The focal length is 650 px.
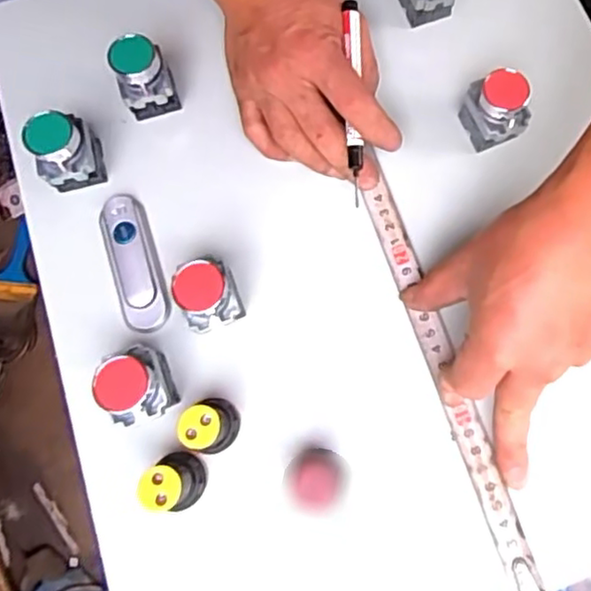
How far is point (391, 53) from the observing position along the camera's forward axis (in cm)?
42.2

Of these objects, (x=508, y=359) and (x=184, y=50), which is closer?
(x=508, y=359)

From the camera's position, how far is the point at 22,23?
0.44 metres

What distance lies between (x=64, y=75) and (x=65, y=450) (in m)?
0.67

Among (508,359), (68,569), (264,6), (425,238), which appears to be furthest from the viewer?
(68,569)

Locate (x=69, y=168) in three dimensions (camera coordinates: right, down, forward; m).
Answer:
(-0.131, -0.077, 0.386)

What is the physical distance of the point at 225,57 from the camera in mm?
427

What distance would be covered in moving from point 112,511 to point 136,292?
11.9cm

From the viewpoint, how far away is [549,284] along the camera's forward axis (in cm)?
29.6

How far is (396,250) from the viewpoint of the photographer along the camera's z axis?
0.40m

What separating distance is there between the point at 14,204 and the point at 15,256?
0.287 feet

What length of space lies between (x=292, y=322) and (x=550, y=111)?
0.22 metres

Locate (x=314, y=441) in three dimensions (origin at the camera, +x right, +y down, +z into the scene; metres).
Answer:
(0.013, 0.081, 0.392)

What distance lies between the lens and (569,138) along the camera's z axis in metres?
0.41

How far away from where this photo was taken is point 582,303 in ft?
0.99

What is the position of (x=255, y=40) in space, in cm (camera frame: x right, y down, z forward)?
(-2.5, -15.7, 38.0)

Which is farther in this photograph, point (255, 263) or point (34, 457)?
point (34, 457)

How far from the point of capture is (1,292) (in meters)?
0.98

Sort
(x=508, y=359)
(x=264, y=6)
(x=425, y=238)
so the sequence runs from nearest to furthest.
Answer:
(x=508, y=359)
(x=264, y=6)
(x=425, y=238)

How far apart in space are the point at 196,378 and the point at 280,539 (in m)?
0.10

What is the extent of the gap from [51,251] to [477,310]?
262 millimetres

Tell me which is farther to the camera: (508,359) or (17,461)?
(17,461)

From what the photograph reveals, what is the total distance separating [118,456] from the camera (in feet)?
1.27
